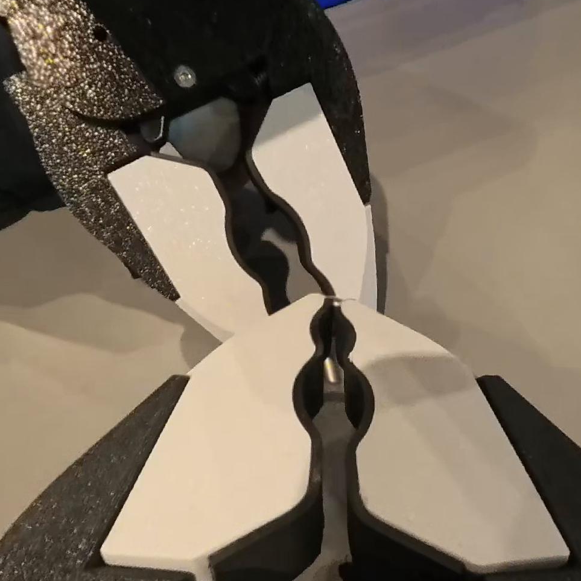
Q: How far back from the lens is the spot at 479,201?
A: 21.8 centimeters.
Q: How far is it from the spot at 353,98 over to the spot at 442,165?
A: Somewhere around 9.8 centimeters.
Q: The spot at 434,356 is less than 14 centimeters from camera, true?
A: Yes.
